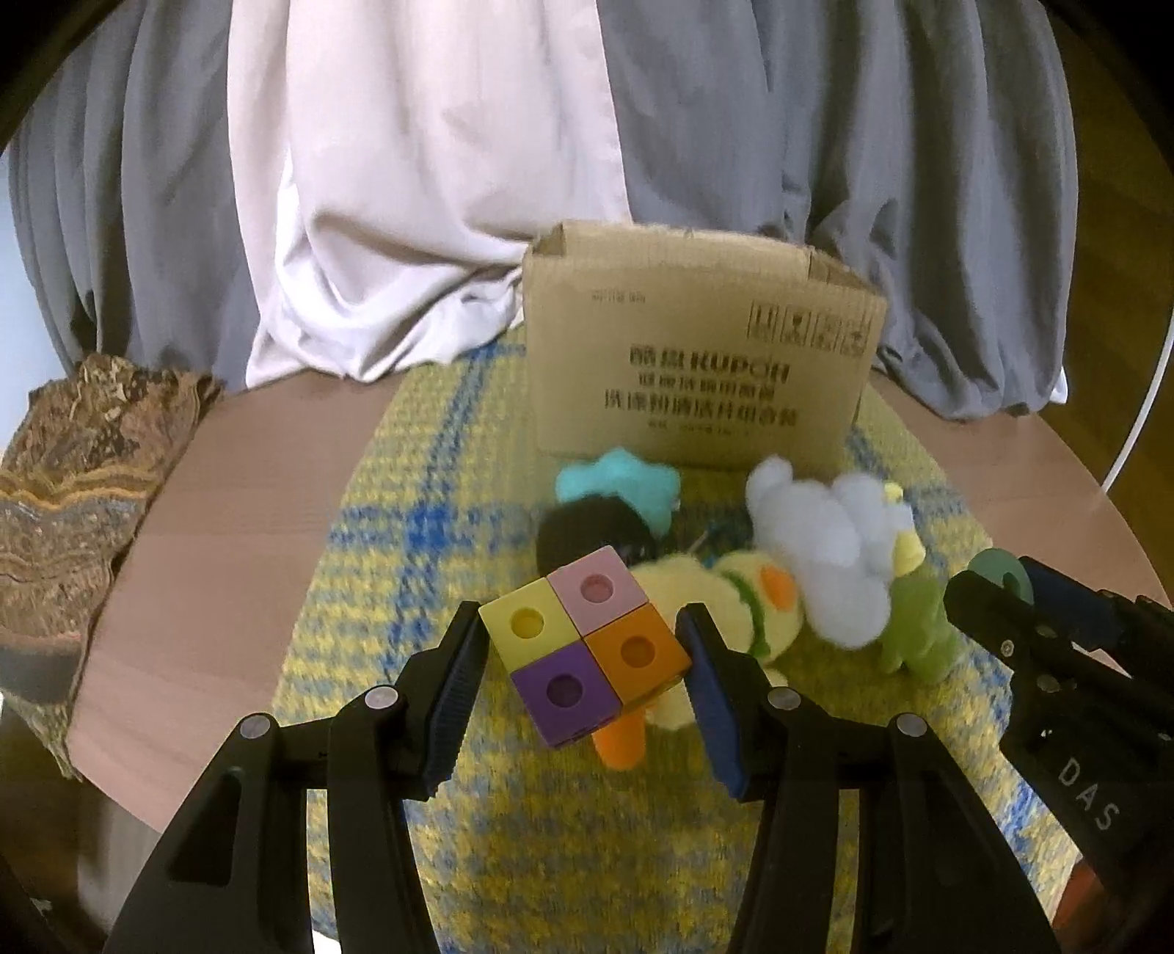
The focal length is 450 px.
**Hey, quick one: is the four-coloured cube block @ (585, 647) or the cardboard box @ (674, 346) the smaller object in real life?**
the four-coloured cube block

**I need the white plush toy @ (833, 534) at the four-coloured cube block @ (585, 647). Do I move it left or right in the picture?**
left

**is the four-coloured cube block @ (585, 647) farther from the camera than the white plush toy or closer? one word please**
closer

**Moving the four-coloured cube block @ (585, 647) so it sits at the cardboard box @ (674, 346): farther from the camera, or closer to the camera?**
farther

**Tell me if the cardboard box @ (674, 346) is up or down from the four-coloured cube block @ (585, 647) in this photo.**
up

